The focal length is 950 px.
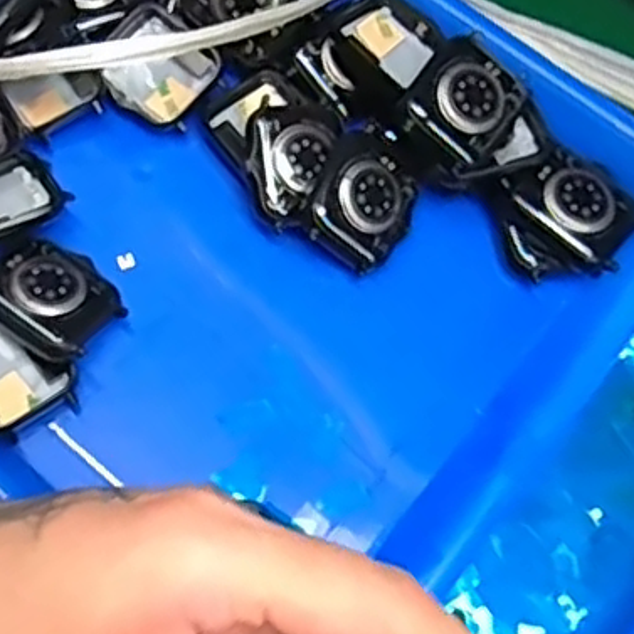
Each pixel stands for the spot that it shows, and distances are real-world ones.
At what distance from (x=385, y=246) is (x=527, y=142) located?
2.57 inches

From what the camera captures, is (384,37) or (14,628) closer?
(14,628)

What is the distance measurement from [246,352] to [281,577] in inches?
5.84

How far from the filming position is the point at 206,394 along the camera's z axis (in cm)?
32.0

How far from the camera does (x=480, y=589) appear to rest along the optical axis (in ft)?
1.03

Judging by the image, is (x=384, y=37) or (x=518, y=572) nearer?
(x=518, y=572)

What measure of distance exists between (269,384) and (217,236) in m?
0.06

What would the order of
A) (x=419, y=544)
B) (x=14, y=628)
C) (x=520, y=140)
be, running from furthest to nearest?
(x=520, y=140), (x=419, y=544), (x=14, y=628)

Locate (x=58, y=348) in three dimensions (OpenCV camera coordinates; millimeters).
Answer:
(-84, 10, 300)

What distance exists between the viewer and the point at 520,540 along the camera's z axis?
0.32 m

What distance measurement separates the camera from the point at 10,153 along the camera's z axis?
1.069ft

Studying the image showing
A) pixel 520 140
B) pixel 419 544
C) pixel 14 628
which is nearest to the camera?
pixel 14 628

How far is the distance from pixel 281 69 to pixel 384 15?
44 mm

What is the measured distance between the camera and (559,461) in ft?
1.09

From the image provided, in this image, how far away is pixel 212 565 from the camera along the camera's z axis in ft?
0.60

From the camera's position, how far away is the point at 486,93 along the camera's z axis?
0.34 meters

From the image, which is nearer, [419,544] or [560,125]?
[419,544]

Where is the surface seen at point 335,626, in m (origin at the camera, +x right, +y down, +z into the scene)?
(0.003, 0.059, 0.187)

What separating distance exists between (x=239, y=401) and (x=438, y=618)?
141 mm

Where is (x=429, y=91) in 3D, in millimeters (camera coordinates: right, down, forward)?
(38, -78, 338)

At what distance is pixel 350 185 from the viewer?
0.33 m

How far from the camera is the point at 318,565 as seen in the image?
0.19m

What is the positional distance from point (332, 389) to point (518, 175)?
0.10 m
